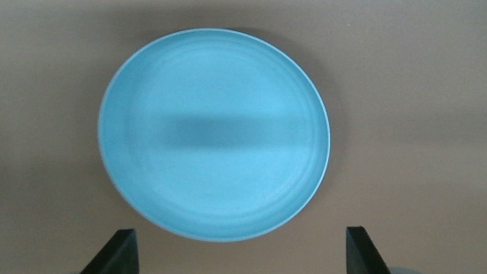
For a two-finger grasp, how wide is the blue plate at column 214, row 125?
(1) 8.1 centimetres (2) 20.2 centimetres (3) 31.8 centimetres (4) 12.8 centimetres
2
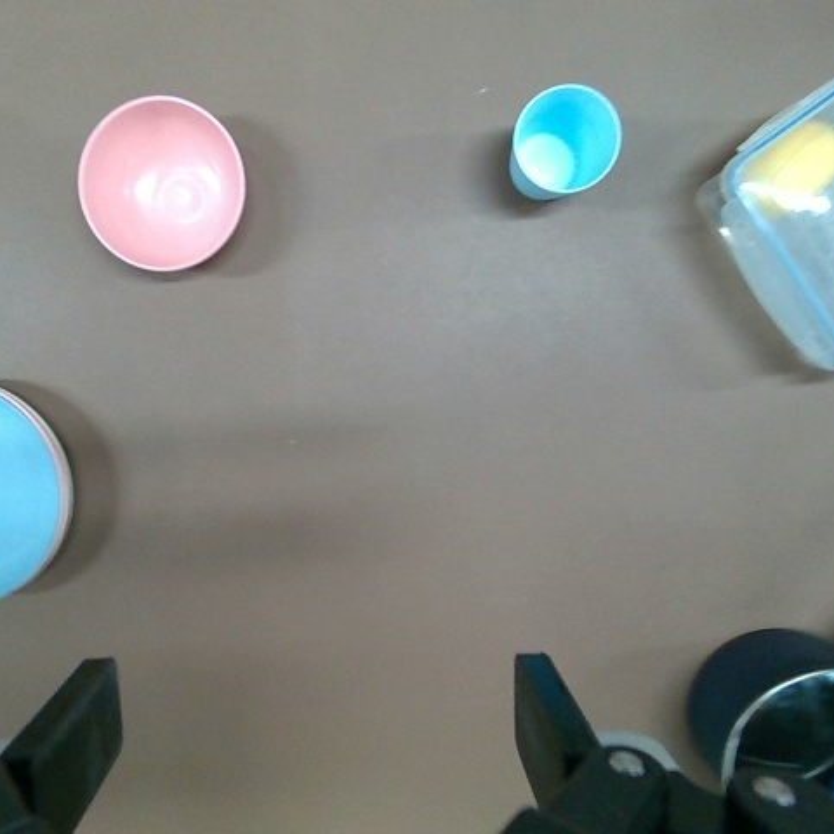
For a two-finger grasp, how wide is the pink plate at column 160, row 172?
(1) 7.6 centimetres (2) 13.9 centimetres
2
